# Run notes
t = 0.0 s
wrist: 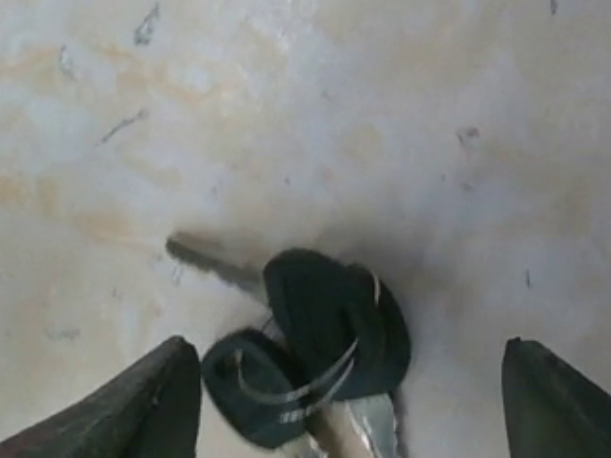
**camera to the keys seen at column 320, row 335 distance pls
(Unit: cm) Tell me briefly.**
It's roughly 16.2 cm from the lens.

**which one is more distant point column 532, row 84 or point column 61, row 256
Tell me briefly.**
Point column 61, row 256.

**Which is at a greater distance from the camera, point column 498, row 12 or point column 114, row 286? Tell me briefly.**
I think point column 114, row 286.

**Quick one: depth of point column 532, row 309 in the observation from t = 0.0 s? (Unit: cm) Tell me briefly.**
Around 16.0 cm.

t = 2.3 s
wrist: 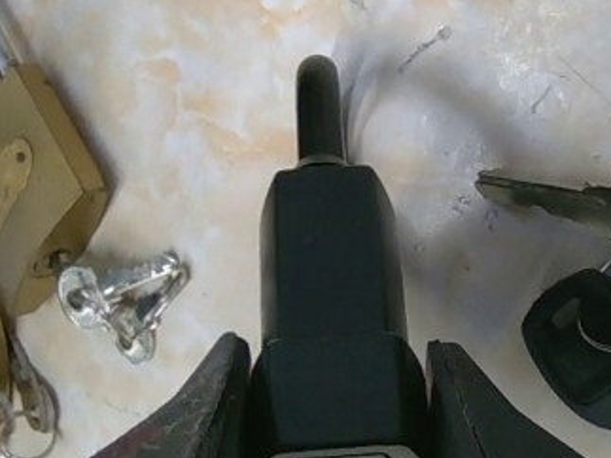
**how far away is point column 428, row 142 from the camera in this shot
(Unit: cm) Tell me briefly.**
Point column 428, row 142 sits about 16.8 cm away.

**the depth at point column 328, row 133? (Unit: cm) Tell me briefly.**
Approximately 15.5 cm.

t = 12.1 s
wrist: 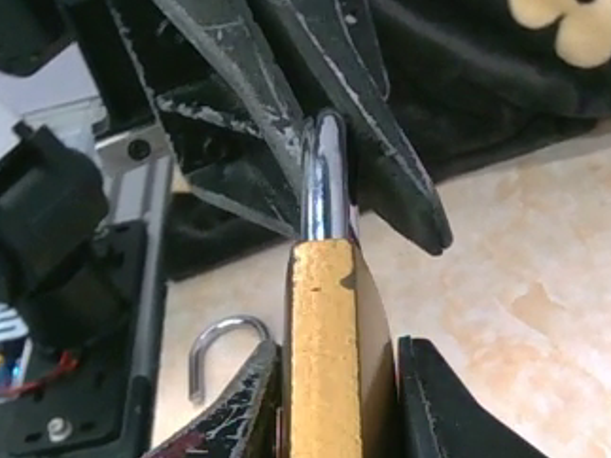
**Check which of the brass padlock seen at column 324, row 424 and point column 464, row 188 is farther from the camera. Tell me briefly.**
Point column 464, row 188 is the more distant one.

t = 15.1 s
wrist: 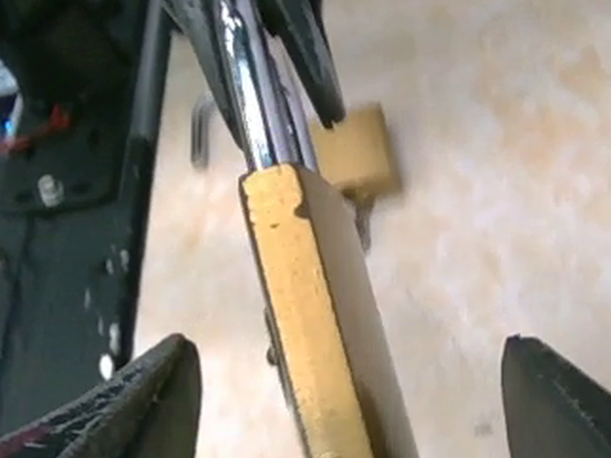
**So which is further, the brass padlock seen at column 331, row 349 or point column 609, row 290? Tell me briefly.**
I'd go with point column 609, row 290.

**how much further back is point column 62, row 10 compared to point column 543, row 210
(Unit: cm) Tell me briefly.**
By about 7.5 cm.

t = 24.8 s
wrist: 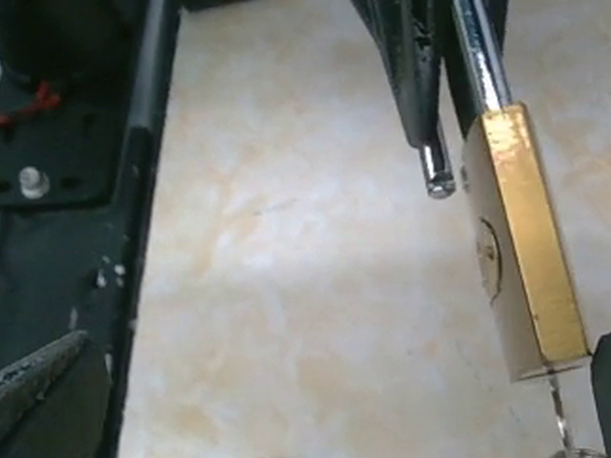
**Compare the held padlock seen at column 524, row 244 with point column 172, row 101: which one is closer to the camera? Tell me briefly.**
The held padlock seen at column 524, row 244, it seems.

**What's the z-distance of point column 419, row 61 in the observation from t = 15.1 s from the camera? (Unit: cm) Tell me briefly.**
Roughly 46.1 cm from the viewpoint.

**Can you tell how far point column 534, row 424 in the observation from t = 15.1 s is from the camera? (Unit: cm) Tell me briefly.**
Close to 11.6 cm.

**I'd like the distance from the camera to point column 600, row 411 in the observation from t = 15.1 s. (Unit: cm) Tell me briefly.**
10.1 cm, roughly.

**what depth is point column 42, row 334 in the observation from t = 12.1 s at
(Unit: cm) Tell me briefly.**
I'd estimate 54.1 cm.

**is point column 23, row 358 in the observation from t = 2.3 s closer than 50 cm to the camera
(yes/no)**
Yes.

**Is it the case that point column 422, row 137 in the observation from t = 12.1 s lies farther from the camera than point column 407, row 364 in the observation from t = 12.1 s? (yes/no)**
Yes.

